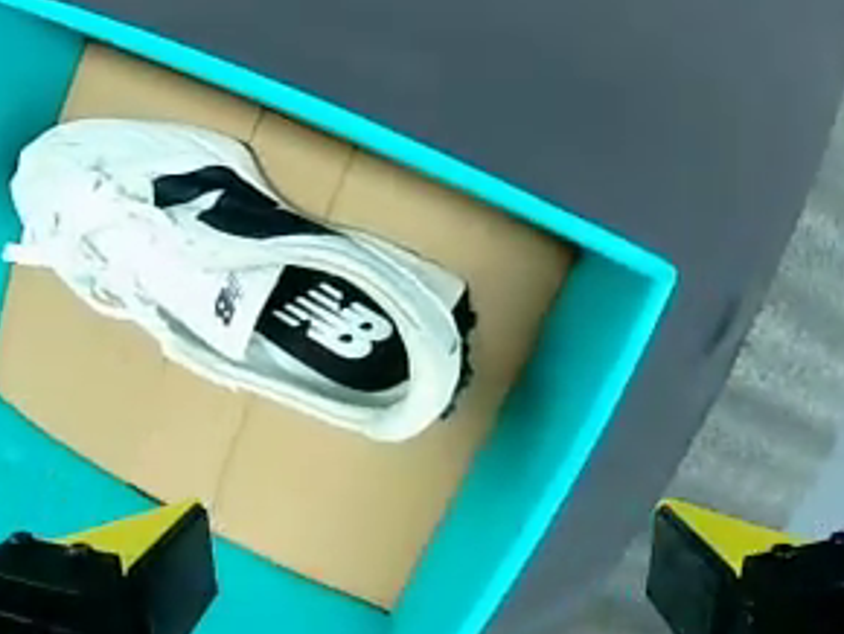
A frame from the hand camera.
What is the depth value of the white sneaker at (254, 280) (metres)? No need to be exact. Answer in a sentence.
The white sneaker at (254, 280) sits about 0.27 metres away.
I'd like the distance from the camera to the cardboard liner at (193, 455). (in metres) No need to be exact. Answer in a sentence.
It's 0.38 metres away.
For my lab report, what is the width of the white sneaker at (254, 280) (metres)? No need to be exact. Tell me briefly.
0.09 metres, roughly.
